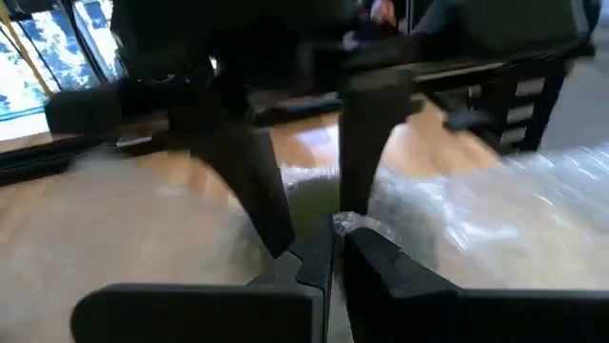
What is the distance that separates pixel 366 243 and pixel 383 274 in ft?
0.052

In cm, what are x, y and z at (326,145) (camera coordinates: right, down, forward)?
(2.7, -3.9, 41.9)

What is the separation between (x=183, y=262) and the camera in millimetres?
288

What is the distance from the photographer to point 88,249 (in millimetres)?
324

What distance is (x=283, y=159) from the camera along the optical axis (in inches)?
16.02

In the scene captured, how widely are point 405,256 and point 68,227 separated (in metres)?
0.421

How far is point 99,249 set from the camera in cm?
32.1

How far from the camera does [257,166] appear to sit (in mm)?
138

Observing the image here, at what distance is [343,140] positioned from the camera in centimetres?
13.4

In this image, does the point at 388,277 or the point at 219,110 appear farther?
the point at 219,110

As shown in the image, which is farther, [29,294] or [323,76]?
[29,294]

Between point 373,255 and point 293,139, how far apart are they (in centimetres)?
38.3

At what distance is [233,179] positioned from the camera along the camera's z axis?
140 mm

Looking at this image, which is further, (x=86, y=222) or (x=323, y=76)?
(x=86, y=222)

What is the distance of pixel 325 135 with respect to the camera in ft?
1.440

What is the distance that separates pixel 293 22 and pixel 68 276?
343 millimetres

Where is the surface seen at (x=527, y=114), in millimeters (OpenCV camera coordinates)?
(354, -95, 489)
